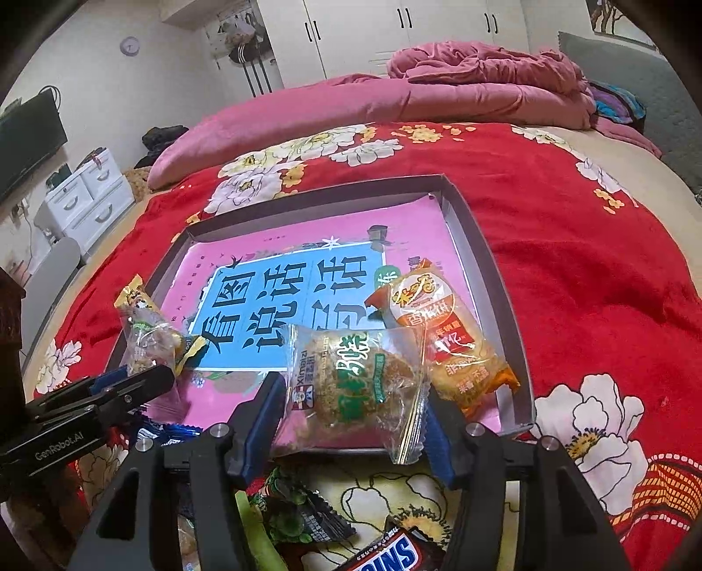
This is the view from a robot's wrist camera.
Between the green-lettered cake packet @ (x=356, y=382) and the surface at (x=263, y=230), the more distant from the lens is the surface at (x=263, y=230).
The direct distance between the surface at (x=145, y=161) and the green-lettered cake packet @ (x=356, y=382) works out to 2.312 m.
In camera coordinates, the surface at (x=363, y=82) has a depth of 0.519 m.
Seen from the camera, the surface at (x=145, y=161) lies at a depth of 1.389 m.
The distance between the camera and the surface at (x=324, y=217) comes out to 0.262 m.
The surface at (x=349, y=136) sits 0.397 m from the camera.
